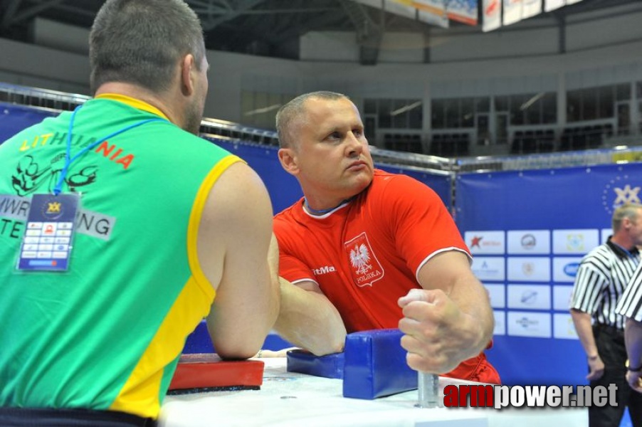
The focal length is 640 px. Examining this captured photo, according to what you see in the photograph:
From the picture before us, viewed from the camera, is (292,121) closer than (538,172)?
Yes

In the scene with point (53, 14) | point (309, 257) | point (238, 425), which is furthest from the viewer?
point (53, 14)

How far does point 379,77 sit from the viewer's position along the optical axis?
18266 mm

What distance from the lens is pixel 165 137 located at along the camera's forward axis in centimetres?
103

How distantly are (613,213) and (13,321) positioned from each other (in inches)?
183

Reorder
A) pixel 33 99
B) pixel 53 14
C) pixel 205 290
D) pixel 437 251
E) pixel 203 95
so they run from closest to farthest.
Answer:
pixel 205 290 → pixel 203 95 → pixel 437 251 → pixel 33 99 → pixel 53 14

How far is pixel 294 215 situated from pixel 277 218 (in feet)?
0.30

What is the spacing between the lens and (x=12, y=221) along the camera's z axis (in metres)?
1.02

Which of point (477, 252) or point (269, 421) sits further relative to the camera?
point (477, 252)

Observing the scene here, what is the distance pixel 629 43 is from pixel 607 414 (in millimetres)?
14395

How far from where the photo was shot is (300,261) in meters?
2.03

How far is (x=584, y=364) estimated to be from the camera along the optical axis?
5.31 meters

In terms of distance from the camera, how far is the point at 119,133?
104cm

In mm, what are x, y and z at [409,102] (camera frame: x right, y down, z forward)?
(2489, -3128, 18062)

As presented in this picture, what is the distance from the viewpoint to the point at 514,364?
5742mm

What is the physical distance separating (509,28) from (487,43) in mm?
708

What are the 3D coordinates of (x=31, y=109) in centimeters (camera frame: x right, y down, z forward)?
(-156, -56, 346)

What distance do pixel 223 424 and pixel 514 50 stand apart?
18350mm

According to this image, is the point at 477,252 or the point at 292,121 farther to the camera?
the point at 477,252

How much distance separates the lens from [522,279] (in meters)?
5.73

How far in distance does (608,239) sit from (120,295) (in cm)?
436

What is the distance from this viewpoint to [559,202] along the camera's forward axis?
552cm

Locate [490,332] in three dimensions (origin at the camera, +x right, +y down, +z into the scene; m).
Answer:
(0.30, 0.21, 1.12)
